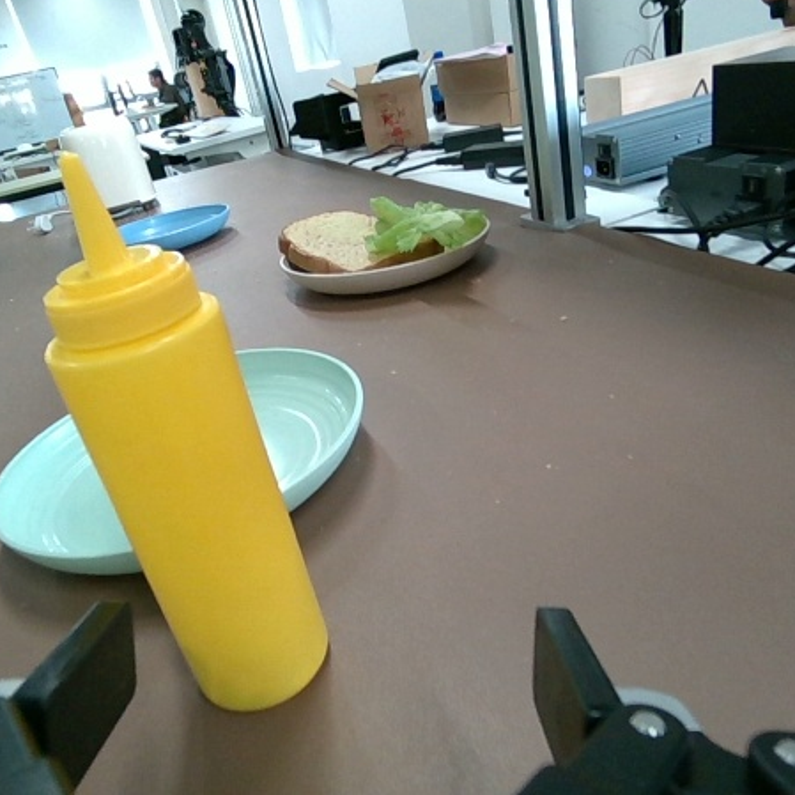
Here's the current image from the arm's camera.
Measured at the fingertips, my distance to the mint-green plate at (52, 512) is 240 millimetres.
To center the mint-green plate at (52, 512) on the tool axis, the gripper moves 156 millimetres to the left and 31 millimetres down.
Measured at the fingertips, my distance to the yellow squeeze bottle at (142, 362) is 80 millimetres.
